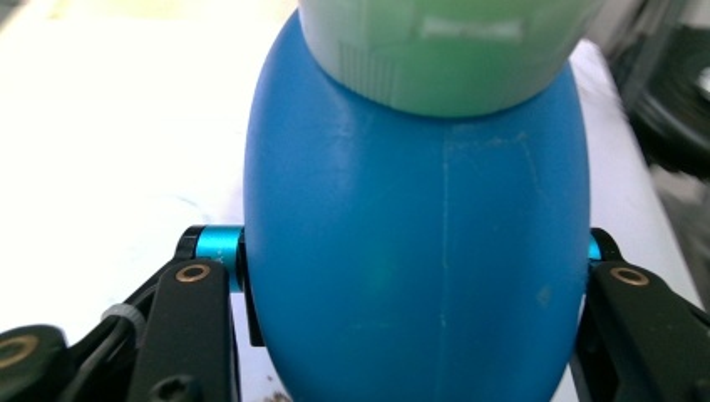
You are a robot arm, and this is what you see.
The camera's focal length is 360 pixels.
So how far away from us is the bottle at pixel (409,252) in this picture? 0.060 metres
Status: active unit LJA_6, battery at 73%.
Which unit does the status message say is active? The active unit is LJA_6.
closer to camera: the point at (248,342) or the point at (655,307)? the point at (655,307)
Next, the distance between the bottle at pixel (409,252) and the pale cap at pixel (434,51). 0.031 metres
Tell me if the pale cap at pixel (434,51) is farther away than the point at (42,225). Yes or no? no
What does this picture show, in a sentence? It shows a close-up of a blue bottle with a light green cap between the black fingers of a gripper, over a white surface.
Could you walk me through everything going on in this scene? A blue plastic bottle with a pale green cap fills the middle of the view, held between the black jaws of a gripper with bright blue metallic parts. Behind it is a white, brightly lit surface. Some dark equipment is blurred in the upper right.
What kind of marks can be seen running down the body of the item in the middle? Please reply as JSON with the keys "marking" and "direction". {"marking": "thin, faint seam-like line", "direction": "vertical"}
